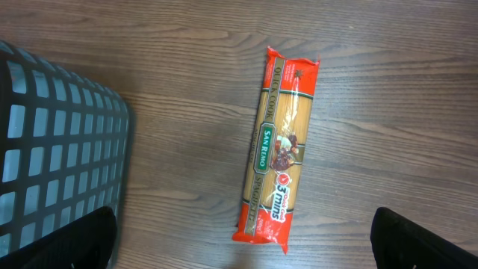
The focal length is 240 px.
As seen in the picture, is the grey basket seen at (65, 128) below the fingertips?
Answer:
No.
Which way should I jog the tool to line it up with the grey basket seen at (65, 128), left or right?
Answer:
Should be left.
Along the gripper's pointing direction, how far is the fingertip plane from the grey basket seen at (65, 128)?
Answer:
Roughly 15.5 centimetres ahead of the tips.
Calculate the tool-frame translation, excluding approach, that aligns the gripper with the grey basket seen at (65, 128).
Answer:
The gripper should go 18.1 centimetres left and 3.1 centimetres down.
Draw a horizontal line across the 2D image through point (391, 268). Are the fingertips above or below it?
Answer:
In the 2D image, the fingertips are above point (391, 268).
